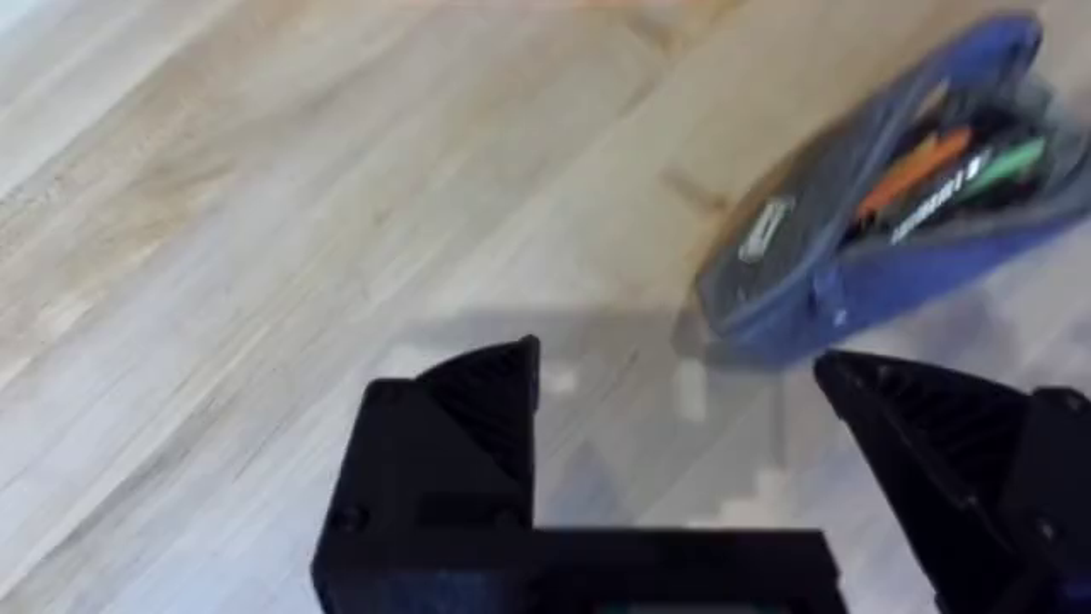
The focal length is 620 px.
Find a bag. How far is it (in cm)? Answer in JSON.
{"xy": [819, 256], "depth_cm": 29.3}
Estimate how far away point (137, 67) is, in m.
0.395
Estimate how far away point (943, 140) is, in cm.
35.6
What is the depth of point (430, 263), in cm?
37.6
